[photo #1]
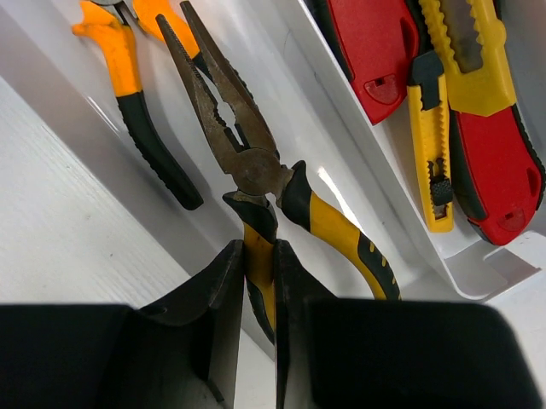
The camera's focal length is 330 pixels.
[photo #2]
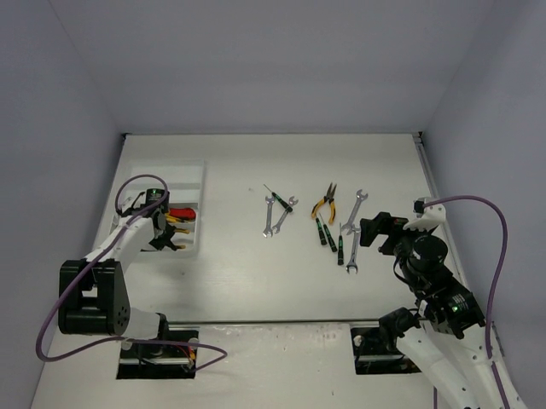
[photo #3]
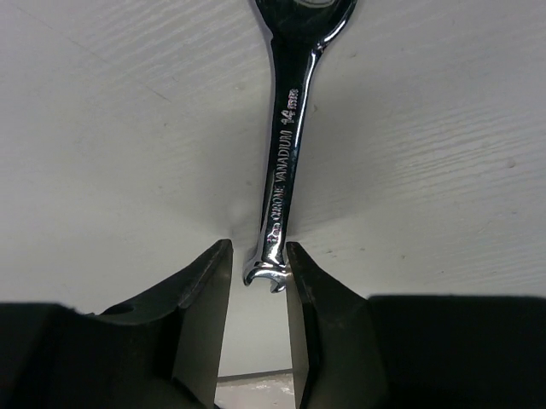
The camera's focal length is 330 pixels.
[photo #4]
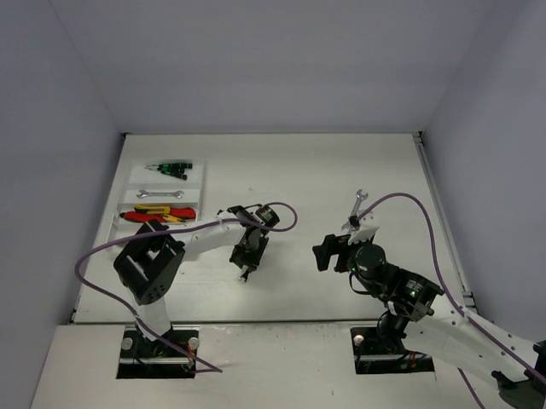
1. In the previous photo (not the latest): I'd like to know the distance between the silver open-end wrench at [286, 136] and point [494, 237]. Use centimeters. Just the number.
10.8
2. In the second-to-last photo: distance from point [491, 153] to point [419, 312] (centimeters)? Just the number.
11.2
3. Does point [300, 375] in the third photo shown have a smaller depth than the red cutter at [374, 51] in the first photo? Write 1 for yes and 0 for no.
1
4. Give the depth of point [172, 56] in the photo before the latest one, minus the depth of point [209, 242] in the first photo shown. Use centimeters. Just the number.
-7.9
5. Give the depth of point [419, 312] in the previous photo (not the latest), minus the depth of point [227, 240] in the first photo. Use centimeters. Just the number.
-14.7
